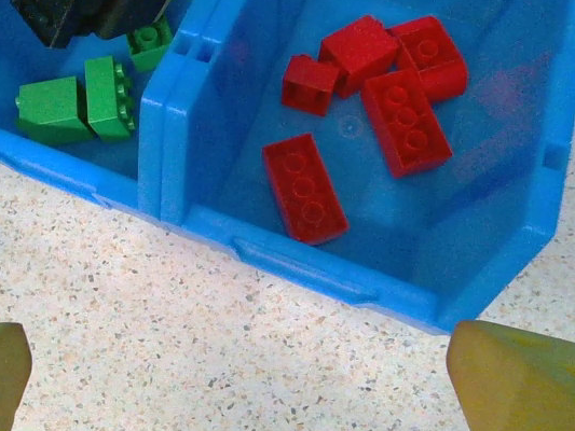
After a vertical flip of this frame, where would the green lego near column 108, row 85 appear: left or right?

Left

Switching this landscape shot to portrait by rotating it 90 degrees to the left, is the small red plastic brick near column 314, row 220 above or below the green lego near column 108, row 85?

Above

